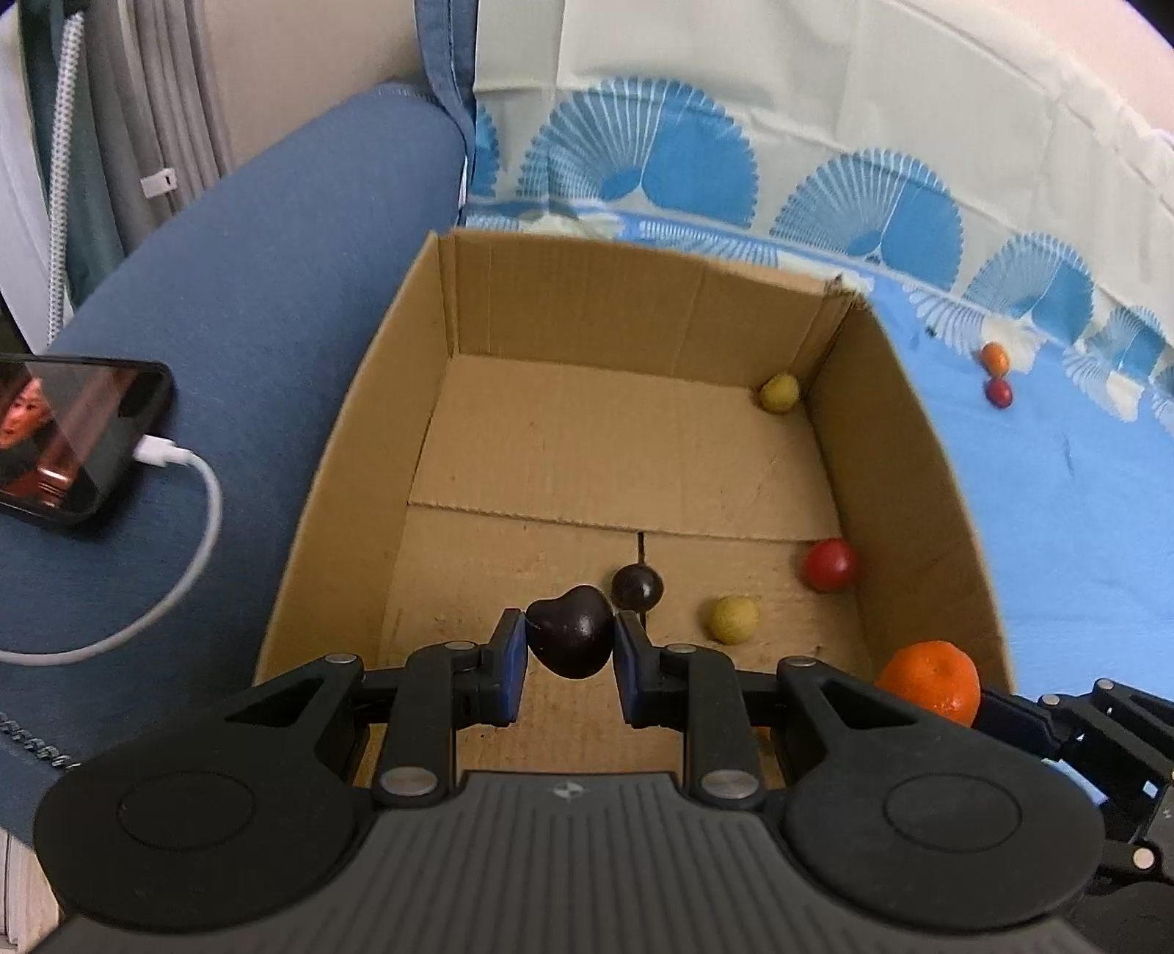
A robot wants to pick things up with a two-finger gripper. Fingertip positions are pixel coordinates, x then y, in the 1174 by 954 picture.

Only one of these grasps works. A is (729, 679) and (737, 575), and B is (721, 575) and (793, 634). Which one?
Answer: A

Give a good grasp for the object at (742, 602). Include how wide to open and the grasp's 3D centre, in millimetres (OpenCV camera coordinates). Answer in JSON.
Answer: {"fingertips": [[697, 595], [760, 653]], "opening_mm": 46, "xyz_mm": [82, 70, 272]}

